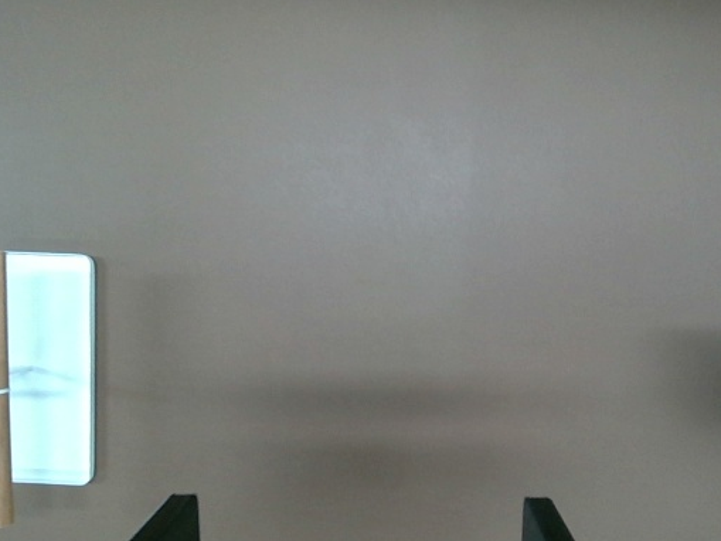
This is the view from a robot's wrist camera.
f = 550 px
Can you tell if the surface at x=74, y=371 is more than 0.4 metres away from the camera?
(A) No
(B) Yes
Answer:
(B)
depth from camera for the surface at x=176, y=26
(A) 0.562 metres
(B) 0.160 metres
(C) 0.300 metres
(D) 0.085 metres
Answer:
(A)
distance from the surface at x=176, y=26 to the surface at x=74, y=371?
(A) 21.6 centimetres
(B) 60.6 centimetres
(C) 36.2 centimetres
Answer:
(C)
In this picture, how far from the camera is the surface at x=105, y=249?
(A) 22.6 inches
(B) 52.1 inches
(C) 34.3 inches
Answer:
(A)
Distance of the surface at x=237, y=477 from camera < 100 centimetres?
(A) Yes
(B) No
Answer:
(A)
